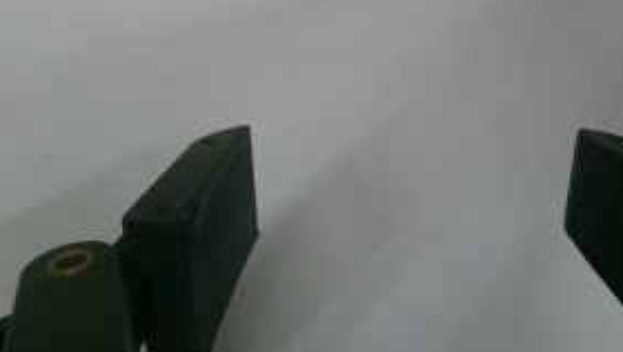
point <532, 112> further from lens than point <192, 99>
Return a boolean. Answer: True
Could you estimate how far point <205, 217> is from the camera? Reply in plain English. Answer: The depth at point <205, 217> is 2.9in.
In terms of depth, which comes first from the camera: point <132, 272> or point <372, 47>? Reply in plain English. Answer: Between point <132, 272> and point <372, 47>, the one closer to the camera is point <132, 272>.
Check whether the distance from the camera to point <437, 239> exceeds 4in. Return a boolean. Answer: True
Give me the depth of point <292, 47>. Reply in plain English. Answer: From the viewpoint of this photo, point <292, 47> is 6.8in away.
